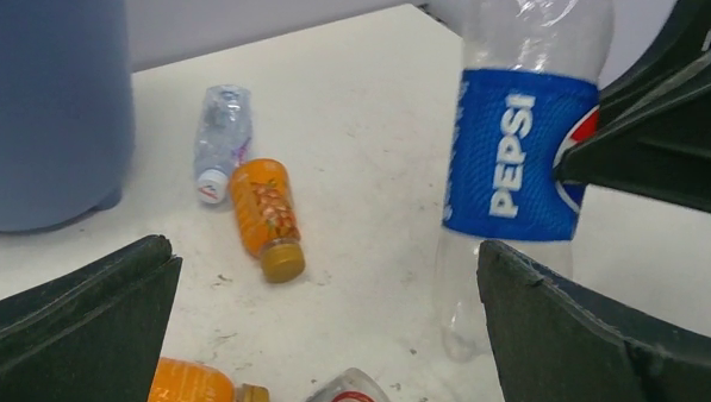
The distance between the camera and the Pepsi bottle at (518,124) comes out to 22.4 centimetres.
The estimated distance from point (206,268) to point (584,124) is 36.9 centimetres.
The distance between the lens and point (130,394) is 11.8 centimetres.
